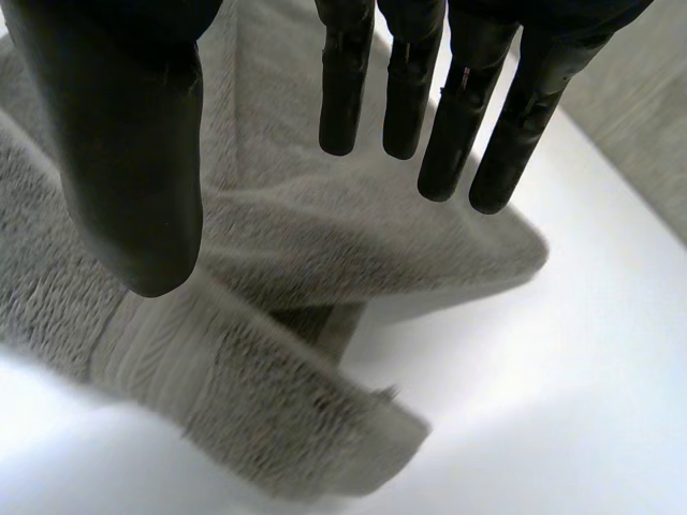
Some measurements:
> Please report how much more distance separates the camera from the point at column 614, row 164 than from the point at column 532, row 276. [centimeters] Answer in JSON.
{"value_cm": 20.9}
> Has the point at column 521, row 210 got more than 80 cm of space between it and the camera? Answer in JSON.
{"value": false}
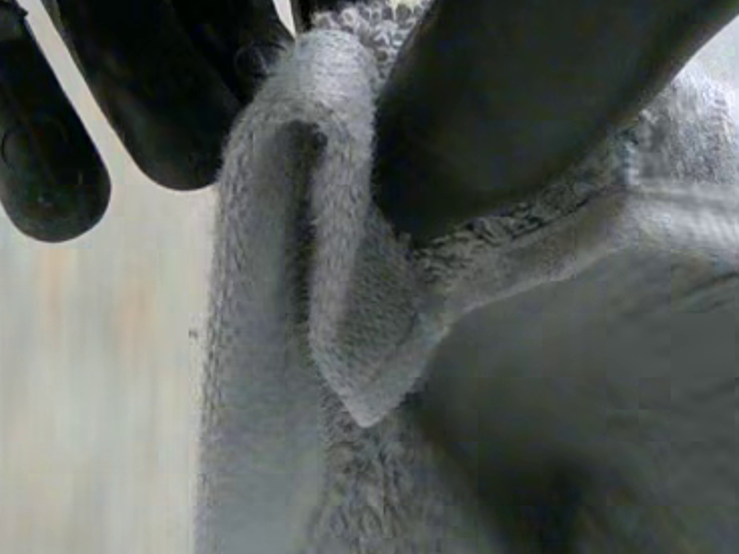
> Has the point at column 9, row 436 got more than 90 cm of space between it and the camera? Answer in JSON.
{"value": false}
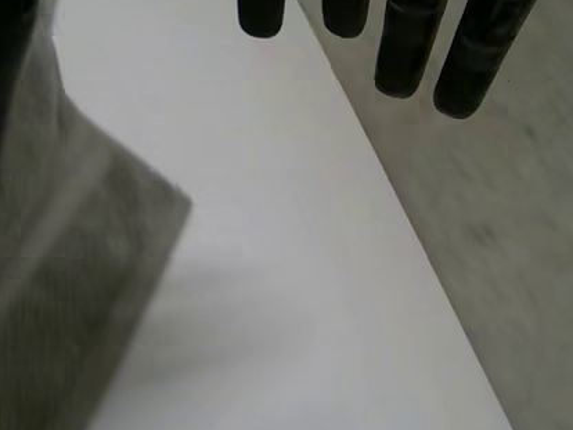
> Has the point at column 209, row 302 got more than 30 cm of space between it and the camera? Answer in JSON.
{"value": true}
